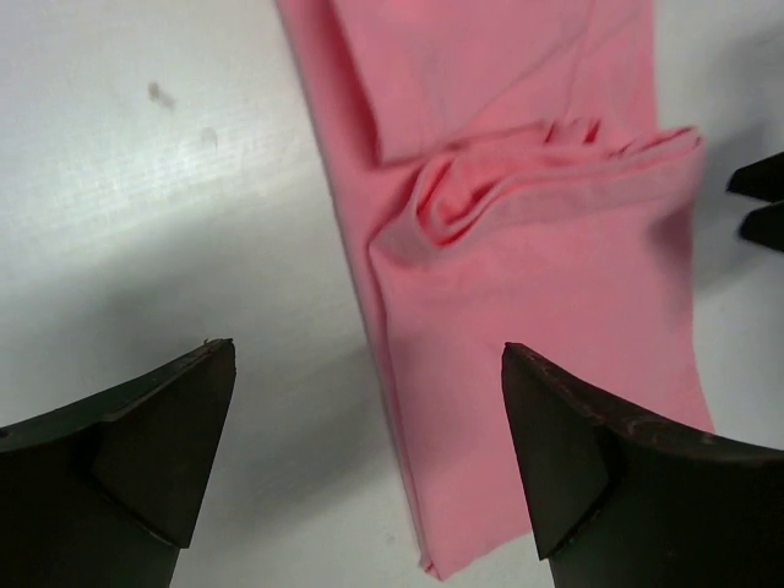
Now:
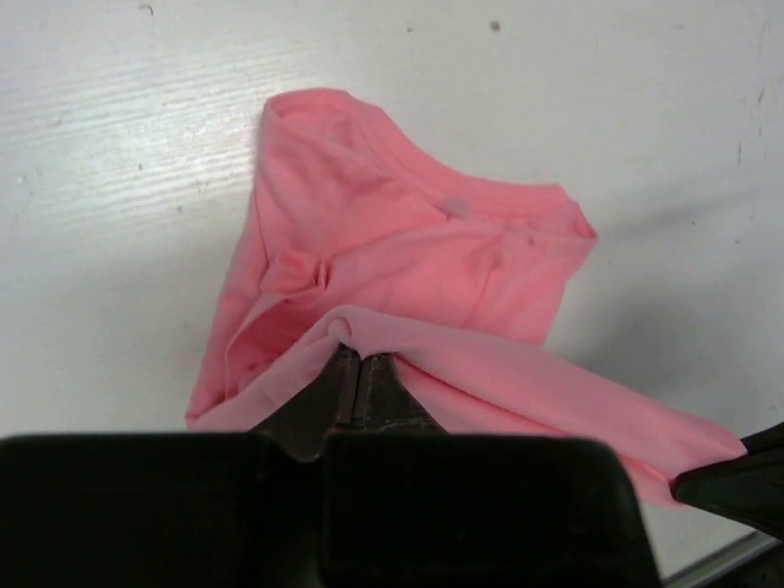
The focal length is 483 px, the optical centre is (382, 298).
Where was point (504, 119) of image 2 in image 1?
hidden
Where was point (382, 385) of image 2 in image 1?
on the gripper
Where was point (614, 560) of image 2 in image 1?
on the gripper
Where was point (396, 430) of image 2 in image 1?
on the gripper
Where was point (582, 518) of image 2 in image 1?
on the gripper
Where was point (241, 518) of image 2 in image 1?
on the gripper
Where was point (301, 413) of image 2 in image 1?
on the gripper
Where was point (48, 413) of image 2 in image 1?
out of view
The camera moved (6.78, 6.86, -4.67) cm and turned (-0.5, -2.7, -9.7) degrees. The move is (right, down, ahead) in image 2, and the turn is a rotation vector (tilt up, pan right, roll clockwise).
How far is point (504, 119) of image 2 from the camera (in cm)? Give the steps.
In image 1: hidden, so can't triangulate
Depth ~ 30.0 cm
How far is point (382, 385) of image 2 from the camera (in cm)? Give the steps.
In image 1: it moves with the camera, so can't triangulate
Depth ~ 10.5 cm
